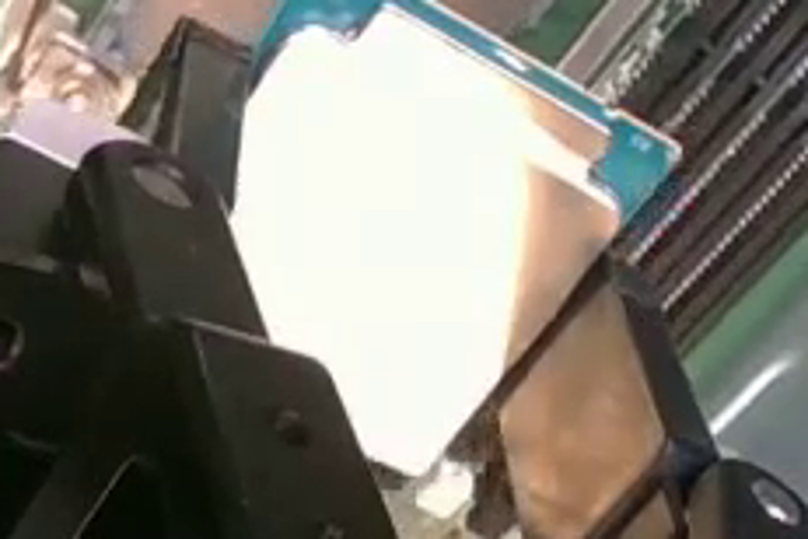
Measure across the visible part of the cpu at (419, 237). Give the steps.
True span ≈ 3.9 cm
Opposite edges: (238, 129), (550, 316)
Apparent span = √((550 − 238)² + (316 − 129)²) = 364 px
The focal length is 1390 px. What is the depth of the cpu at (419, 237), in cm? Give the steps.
Distance = focal length × true span / apparent span = 1390 × 3.9 / 364 = 14.9 cm
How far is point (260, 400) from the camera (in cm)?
8.8
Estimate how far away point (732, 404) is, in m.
0.227
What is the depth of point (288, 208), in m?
0.141
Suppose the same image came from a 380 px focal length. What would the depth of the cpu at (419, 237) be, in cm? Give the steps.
Distance = focal length × true span / apparent span = 380 × 3.9 / 364 = 4.1 cm
